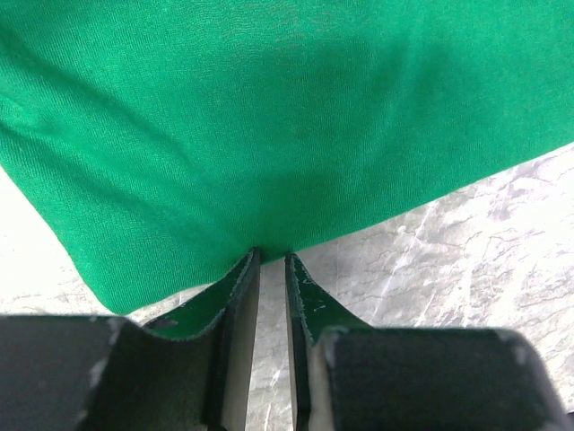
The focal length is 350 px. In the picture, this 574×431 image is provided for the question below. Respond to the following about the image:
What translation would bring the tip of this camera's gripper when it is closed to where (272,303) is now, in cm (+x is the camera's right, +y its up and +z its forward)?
(0.0, -2.2, 1.6)

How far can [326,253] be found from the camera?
0.16m

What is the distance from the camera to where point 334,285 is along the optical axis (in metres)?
0.17

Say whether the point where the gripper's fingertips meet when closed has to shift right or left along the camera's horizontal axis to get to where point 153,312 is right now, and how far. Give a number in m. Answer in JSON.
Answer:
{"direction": "left", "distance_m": 0.052}

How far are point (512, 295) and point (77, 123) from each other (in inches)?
9.15

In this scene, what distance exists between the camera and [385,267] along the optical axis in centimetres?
17.3

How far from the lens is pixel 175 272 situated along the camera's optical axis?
0.477 ft

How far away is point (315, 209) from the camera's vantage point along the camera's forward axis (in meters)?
0.15

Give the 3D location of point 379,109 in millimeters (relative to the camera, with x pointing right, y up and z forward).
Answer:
(38, 43, 140)

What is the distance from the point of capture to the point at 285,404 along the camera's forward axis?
0.19 m

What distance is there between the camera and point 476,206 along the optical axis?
6.77 inches

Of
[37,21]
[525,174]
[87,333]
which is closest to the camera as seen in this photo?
[87,333]

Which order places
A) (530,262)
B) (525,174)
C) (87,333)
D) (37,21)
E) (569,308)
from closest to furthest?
(87,333), (37,21), (525,174), (530,262), (569,308)

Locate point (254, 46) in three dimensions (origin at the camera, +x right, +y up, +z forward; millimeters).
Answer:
(-11, 61, 124)

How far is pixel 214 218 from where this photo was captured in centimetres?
14.3

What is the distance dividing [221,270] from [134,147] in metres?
0.06

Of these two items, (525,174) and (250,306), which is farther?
(525,174)

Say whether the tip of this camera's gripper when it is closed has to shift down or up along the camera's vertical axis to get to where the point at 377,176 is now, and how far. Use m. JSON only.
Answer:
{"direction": "up", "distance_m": 0.035}

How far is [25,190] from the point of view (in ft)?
0.40

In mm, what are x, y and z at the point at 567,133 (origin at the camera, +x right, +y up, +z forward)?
(132, 39, 162)

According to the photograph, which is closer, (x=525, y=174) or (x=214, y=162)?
(x=214, y=162)

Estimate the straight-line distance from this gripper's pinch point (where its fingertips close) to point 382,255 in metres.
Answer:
0.06

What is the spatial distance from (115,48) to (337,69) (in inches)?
3.07

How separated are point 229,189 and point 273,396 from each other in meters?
0.12

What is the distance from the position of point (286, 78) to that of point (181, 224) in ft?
0.23

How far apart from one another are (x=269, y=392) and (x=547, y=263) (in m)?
0.17

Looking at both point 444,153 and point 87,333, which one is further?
point 444,153
